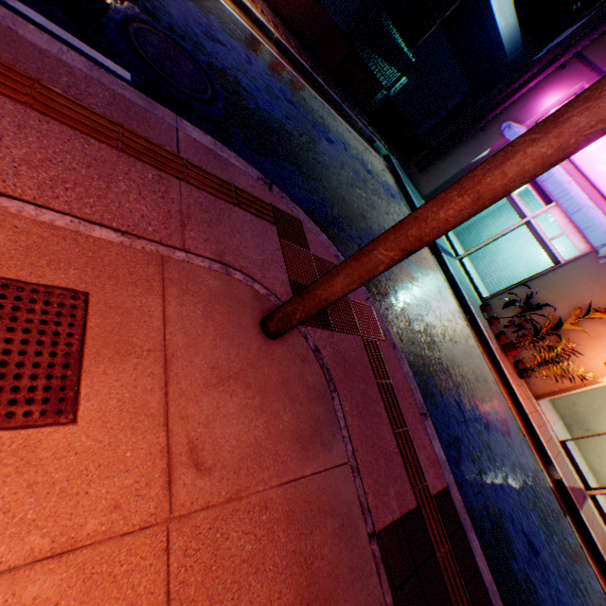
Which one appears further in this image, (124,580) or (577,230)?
(577,230)

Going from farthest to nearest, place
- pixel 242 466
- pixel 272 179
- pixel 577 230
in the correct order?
pixel 577 230 > pixel 272 179 > pixel 242 466

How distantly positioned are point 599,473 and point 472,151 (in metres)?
11.6

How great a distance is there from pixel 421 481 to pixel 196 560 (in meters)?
2.27

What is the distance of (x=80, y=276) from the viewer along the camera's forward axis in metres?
1.60

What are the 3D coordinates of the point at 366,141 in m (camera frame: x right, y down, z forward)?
(2.27, -5.74, 10.77)

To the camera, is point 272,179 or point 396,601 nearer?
point 396,601

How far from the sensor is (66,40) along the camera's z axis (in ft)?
8.71

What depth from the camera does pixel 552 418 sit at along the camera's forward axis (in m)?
9.51

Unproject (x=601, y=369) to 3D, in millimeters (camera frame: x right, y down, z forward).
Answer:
(7876, 1760, 7988)

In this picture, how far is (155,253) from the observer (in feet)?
6.55

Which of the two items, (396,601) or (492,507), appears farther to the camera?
(492,507)

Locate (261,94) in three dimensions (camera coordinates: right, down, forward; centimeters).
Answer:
(-75, -379, 550)

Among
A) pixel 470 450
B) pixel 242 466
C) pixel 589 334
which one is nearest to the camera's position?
pixel 242 466

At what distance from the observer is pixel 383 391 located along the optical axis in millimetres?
3172

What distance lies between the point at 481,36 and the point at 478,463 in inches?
1630

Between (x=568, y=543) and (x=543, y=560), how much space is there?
1.95 m

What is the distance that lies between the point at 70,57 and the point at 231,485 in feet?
10.6

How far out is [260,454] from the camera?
1847mm

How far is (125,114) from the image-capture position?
7.94 feet

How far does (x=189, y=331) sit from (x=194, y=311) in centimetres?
16

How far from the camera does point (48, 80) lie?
2049 millimetres

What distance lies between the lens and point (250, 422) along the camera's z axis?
74.7 inches
